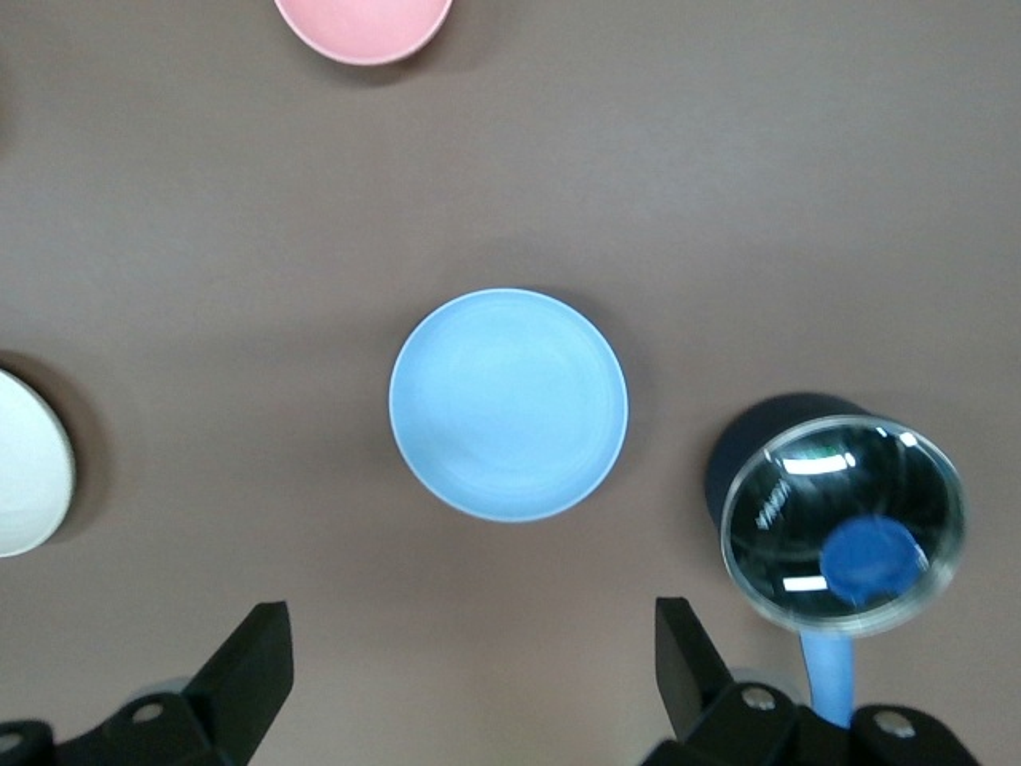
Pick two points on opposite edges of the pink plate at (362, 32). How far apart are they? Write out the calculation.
Actual size: about 9.7 cm
Opposite edges: (295, 32), (434, 32)
Apparent size = 434 - 295 = 139 px
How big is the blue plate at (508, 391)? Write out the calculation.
Actual size: about 19.6 cm
Opposite edges: (390, 405), (627, 405)
Apparent size = 627 - 390 = 237 px
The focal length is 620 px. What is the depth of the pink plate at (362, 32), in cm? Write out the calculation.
Distance = focal length * actual size / apparent size = 620 * 9.7 / 139 = 43.3 cm
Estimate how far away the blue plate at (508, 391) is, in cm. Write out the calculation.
Distance = focal length * actual size / apparent size = 620 * 19.6 / 237 = 51.3 cm
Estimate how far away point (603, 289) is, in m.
0.494
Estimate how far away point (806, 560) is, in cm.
43.5
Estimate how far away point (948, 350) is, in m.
0.475
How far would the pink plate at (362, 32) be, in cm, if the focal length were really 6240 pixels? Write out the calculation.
Distance = focal length * actual size / apparent size = 6240 * 9.7 / 139 = 435.5 cm
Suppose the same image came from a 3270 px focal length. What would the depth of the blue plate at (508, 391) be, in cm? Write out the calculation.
Distance = focal length * actual size / apparent size = 3270 * 19.6 / 237 = 270.4 cm
